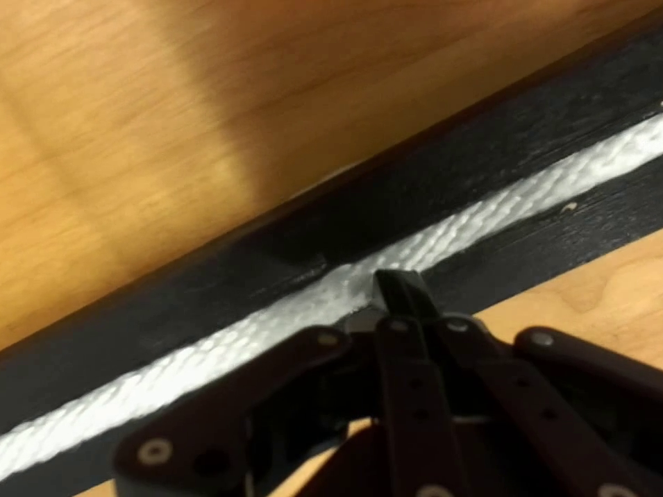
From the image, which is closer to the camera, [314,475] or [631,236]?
[314,475]

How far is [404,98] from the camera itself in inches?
8.26

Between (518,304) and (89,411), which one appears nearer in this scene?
(89,411)

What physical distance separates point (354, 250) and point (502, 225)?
0.051m

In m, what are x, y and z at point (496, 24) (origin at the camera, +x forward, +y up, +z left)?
(0.201, 0.087, -0.064)

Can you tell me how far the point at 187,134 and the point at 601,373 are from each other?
6.65 inches

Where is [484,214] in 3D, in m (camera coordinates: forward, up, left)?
(0.175, 0.012, -0.052)

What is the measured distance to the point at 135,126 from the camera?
205 millimetres

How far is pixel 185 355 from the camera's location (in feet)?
0.610

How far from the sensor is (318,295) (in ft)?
0.596

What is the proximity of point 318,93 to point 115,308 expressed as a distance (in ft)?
0.373

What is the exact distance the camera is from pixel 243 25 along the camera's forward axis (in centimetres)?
19.3

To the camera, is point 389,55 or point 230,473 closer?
point 230,473

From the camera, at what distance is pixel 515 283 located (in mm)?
189

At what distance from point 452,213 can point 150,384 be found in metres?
0.128

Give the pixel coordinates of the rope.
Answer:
(139,387)

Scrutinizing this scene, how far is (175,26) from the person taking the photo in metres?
0.191

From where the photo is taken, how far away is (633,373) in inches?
4.33
